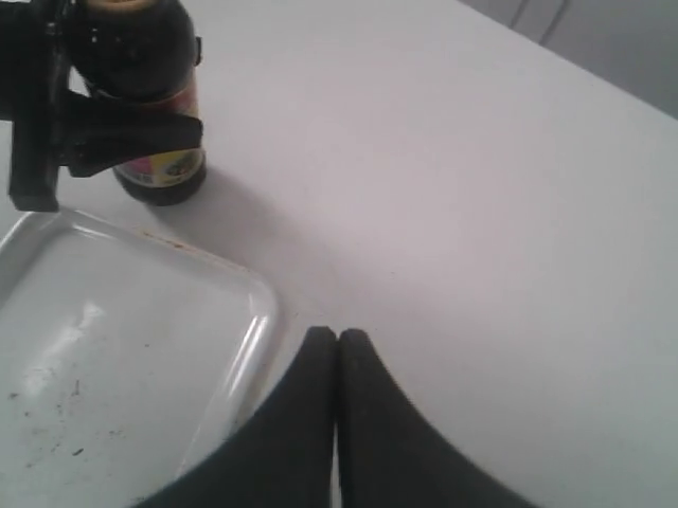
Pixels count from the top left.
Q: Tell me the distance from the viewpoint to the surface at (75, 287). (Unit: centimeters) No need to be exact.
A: ~37 cm
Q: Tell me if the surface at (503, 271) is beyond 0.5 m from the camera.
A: no
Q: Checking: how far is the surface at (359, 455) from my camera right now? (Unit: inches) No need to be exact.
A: ~3 in
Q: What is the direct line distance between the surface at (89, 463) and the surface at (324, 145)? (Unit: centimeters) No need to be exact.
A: ~29 cm
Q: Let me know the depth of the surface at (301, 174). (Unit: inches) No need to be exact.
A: ~17 in
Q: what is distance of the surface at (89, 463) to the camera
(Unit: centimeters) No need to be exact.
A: ~32 cm
